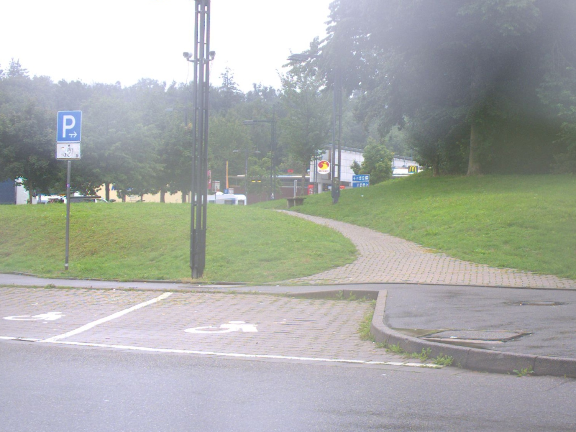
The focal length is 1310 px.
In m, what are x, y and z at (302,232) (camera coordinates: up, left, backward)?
(-0.34, -0.30, -27.60)

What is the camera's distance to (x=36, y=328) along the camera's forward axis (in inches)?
638

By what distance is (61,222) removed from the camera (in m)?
30.5

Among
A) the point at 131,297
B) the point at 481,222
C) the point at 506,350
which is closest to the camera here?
the point at 506,350

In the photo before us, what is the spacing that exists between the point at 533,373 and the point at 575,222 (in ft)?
60.3

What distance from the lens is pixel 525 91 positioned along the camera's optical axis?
4649 cm

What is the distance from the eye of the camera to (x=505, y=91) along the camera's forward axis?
4541 cm

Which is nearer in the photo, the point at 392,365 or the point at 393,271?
the point at 392,365

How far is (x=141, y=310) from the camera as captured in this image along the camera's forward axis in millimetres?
18424

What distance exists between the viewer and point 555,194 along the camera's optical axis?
114 feet

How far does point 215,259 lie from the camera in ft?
83.0

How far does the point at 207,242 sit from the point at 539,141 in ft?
93.9

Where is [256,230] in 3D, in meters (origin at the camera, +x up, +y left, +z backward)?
(-0.31, 0.66, -27.59)

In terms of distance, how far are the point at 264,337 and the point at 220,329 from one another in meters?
1.00

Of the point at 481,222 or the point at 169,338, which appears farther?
the point at 481,222

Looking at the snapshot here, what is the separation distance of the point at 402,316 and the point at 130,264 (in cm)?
1138

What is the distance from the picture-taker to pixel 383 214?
126ft

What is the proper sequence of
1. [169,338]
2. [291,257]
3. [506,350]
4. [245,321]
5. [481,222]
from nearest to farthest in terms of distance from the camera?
1. [506,350]
2. [169,338]
3. [245,321]
4. [291,257]
5. [481,222]

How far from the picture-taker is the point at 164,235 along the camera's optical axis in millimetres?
27921

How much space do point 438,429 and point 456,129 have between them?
42.5 metres

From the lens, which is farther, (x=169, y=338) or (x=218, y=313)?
(x=218, y=313)

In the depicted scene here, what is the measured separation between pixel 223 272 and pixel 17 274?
4026mm

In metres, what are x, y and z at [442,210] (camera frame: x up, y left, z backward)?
(0.15, -4.15, -35.20)
